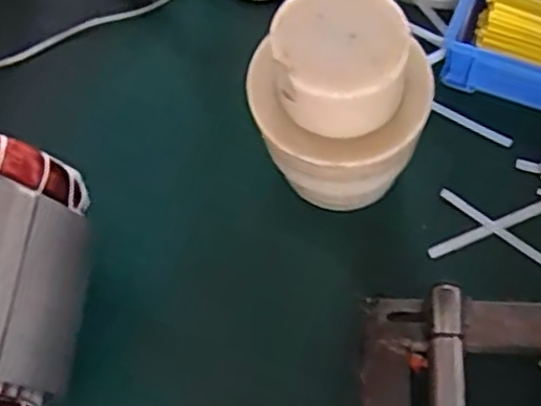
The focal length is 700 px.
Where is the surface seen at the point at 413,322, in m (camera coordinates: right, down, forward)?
(0.095, 0.079, 0.451)

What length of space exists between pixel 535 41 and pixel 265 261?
0.27 metres

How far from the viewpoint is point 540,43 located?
52.0 cm

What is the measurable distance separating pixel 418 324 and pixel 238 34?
0.27 m

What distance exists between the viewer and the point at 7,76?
1.915 feet

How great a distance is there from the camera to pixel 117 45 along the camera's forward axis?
0.59m

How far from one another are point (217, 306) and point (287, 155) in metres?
0.14

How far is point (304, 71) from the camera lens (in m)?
0.40

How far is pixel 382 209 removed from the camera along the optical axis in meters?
0.51

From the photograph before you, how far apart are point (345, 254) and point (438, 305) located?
10.3 cm

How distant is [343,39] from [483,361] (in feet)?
0.80

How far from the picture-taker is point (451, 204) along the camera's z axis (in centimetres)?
51.3

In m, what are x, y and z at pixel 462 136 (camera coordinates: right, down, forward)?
(0.151, -0.052, 0.537)

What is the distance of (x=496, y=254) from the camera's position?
0.50 metres

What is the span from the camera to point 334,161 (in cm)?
42.5

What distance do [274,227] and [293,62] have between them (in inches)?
6.66

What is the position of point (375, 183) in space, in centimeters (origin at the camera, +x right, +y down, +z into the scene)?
(7.1, -1.3, 46.4)

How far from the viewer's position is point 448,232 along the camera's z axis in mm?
504
